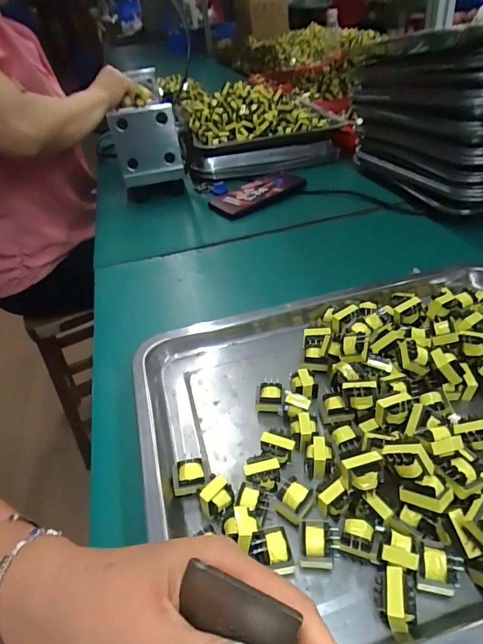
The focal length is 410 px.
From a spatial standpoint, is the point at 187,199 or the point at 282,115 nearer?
the point at 187,199

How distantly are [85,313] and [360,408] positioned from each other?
0.780m

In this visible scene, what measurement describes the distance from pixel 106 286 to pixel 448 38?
0.450m

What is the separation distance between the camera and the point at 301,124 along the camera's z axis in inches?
29.27

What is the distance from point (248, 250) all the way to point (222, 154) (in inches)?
11.61

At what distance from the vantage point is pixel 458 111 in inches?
18.41

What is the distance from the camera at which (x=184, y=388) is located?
36.3 cm

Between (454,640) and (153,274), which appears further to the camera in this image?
(153,274)

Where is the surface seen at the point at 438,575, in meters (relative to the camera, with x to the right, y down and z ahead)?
(0.106, 0.137, 0.221)

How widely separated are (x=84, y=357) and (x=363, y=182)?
1119 millimetres

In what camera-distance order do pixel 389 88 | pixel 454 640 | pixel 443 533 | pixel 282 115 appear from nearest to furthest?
pixel 454 640
pixel 443 533
pixel 389 88
pixel 282 115

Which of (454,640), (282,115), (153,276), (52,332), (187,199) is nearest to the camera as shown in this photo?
(454,640)

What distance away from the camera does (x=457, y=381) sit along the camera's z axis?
31.5 cm

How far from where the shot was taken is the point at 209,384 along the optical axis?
1.194ft

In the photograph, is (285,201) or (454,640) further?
(285,201)

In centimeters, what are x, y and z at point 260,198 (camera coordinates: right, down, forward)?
(3.1, -19.7, 65.2)

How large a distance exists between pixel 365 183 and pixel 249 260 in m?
0.271

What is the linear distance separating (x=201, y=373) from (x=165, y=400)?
0.137 ft

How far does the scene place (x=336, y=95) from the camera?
1.032 meters

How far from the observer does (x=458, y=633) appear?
7.82 inches

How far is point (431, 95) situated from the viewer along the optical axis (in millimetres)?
489

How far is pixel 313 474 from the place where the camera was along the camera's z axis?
27.7 centimetres

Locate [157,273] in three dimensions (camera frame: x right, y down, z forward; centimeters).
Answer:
(-10.5, -6.1, 51.1)
